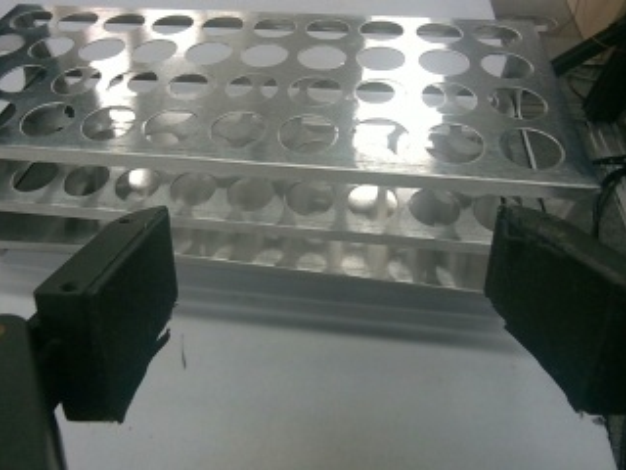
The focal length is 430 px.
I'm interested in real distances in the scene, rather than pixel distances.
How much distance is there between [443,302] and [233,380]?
9.2 cm

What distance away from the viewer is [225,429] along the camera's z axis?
0.498 ft

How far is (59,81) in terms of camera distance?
16.2 centimetres

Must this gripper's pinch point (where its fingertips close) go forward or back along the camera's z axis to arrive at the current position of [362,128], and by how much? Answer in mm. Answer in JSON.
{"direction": "forward", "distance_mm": 29}

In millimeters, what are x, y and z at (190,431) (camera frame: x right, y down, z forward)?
(-44, 71, 152)

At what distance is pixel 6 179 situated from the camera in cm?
16.9

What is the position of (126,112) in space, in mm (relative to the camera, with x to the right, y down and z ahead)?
(-67, -44, 149)

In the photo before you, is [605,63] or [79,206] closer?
[79,206]

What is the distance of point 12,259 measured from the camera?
200 mm

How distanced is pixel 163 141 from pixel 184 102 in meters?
0.02

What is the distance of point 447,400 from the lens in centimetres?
15.7

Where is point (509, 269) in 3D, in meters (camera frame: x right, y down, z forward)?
(0.040, 0.007, 0.088)

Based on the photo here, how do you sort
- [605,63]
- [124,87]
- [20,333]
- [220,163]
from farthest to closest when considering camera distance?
[605,63] → [124,87] → [220,163] → [20,333]

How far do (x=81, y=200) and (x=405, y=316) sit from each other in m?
0.14

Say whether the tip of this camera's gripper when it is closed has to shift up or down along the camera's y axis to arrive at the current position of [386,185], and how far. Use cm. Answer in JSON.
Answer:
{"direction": "up", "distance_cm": 2.2}

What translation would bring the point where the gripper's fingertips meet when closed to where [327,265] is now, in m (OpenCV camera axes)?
(0.000, 0.006, 0.057)

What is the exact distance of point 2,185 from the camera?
0.549 ft

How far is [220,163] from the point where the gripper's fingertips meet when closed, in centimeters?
5.0

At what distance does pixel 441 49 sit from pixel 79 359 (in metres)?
0.17

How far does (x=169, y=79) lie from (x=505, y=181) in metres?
0.12

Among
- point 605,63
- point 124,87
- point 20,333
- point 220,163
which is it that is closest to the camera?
point 20,333

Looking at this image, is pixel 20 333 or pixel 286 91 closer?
pixel 20 333

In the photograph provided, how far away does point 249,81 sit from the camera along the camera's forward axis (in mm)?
158

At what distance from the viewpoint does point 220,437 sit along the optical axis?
0.493 feet

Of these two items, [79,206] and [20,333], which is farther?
[79,206]

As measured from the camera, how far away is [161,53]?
0.17m

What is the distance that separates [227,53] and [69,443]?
6.25 inches
